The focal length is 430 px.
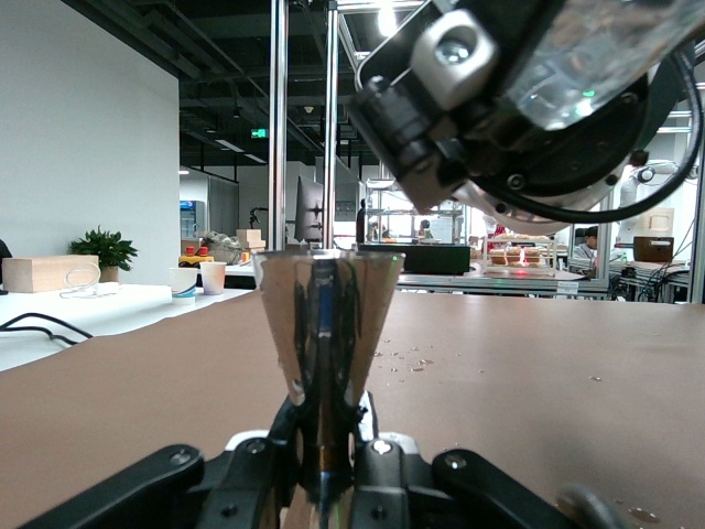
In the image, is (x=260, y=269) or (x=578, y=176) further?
(x=578, y=176)

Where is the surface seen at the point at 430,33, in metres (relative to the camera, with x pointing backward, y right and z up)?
(-0.153, 0.027, 0.085)

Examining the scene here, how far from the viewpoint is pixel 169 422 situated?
362 mm

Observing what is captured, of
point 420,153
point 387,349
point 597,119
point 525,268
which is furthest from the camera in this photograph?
point 525,268

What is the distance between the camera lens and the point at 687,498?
0.273 m

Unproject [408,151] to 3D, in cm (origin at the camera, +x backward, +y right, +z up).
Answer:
(-16.5, 2.0, 4.5)

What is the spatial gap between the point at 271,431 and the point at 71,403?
1.183ft

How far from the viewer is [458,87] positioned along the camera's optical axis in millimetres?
153

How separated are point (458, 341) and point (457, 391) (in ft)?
0.767

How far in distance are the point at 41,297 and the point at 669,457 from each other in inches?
50.43

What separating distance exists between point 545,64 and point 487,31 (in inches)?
0.93

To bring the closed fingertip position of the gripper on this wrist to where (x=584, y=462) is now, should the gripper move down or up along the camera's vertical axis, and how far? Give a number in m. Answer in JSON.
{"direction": "down", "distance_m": 0.080}

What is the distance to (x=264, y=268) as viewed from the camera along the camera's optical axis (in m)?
0.103

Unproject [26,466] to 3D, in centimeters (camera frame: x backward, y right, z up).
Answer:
(-28.9, -22.4, -13.4)

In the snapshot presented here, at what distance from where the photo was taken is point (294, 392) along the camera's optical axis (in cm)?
11.7

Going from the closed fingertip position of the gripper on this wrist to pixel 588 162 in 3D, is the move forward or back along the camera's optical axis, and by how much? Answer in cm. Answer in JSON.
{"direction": "forward", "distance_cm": 5.1}

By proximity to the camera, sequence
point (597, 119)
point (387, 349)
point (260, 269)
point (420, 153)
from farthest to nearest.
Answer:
point (387, 349) → point (597, 119) → point (420, 153) → point (260, 269)

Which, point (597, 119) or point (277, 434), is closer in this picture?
point (277, 434)

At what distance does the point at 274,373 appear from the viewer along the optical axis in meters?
0.502

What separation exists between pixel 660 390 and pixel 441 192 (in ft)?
1.467

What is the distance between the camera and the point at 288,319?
106mm

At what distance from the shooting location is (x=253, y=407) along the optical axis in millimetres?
401

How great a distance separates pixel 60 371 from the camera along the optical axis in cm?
48.3

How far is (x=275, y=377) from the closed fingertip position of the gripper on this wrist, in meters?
0.336

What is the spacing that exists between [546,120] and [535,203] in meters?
0.059

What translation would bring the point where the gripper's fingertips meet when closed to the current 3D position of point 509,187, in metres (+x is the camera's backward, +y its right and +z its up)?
(-0.056, 0.090, 0.104)

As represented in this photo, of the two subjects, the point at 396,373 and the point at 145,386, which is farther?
the point at 396,373
